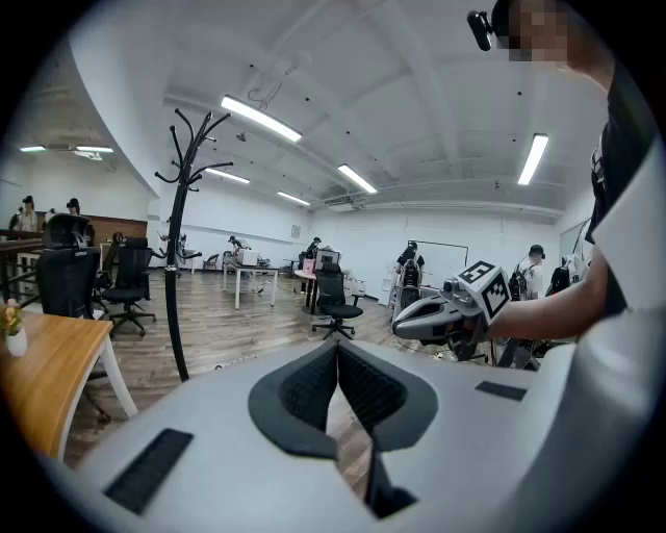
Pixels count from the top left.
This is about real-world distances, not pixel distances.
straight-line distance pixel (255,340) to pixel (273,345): 0.23 metres
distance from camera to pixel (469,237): 2.94 metres
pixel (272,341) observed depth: 1.72 metres
